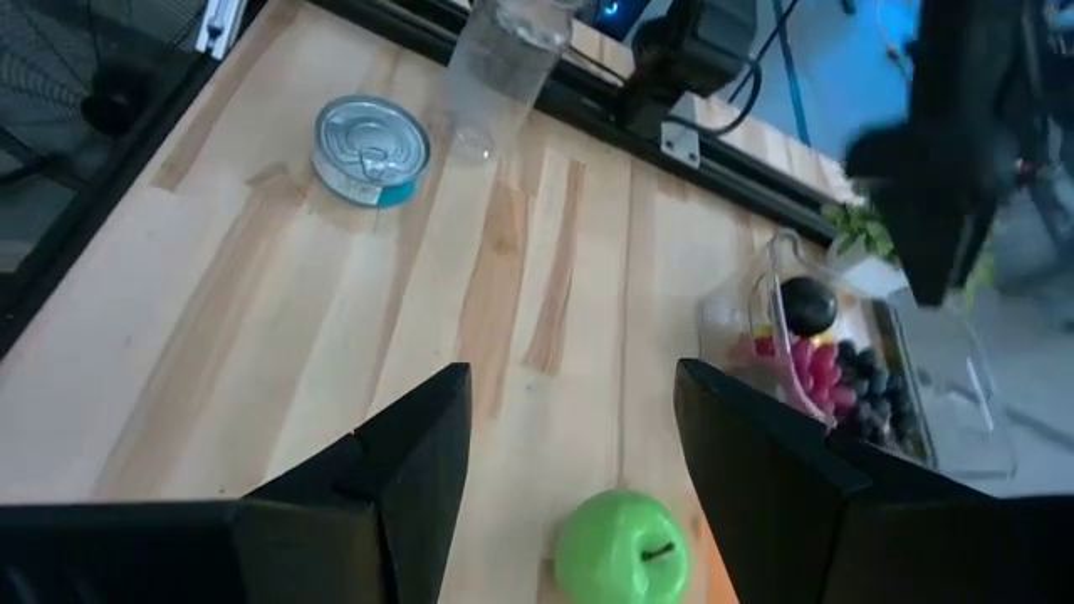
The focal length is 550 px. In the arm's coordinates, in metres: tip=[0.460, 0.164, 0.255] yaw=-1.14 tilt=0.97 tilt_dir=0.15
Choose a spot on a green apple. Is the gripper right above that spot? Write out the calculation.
Green apple: pixel (621, 546)
Where the gripper would land: (383, 551)
Gap right in the picture ≈ 0.124 m
Gap up in the picture ≈ 0.002 m
Picture right, in the arm's axes = (cos(yaw), sin(yaw)) = (cos(-1.14), sin(-1.14)) = (0.418, -0.909)
Picture up, in the arm's axes = (-sin(yaw), cos(yaw)) = (0.909, 0.418)
Move = gap right * picture right + gap up * picture up = 0.124 * (0.418, -0.909) + 0.002 * (0.909, 0.418) = (0.054, -0.112) m
New position = tip + move = (0.460, 0.164) + (0.054, -0.112) = (0.514, 0.052) m
Length of the move = sqrt(0.054^2 + (-0.112)^2) = 0.124 m
Lined up (within 0.02 m)? 0.124 >= 0.02, so no
